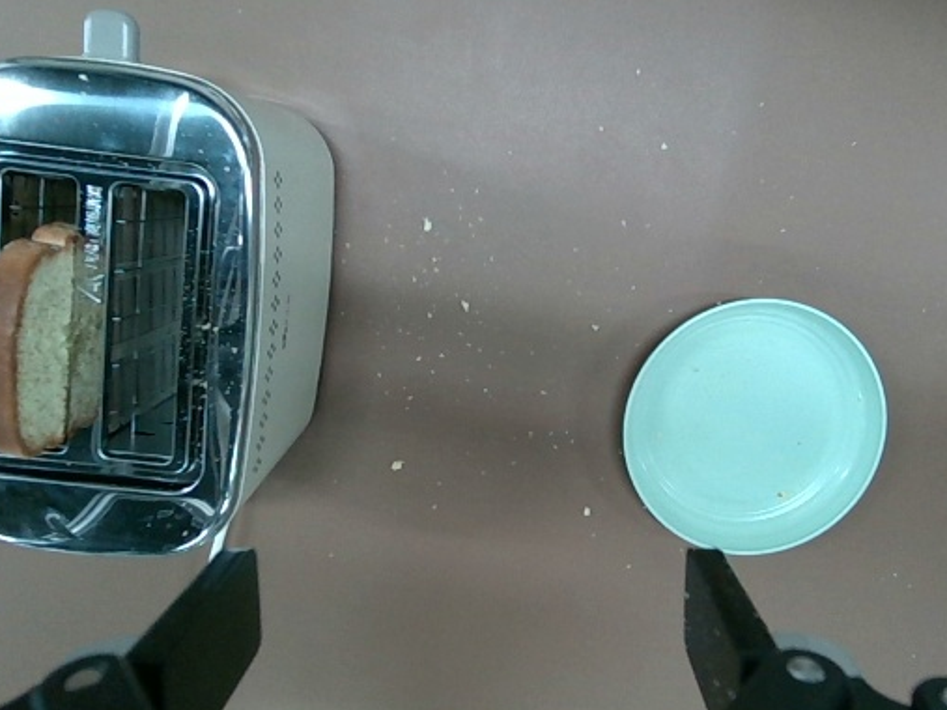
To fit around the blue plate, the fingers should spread one hundred ninety-nine millimetres.
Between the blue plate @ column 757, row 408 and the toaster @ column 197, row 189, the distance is four hundred eighteen millimetres.
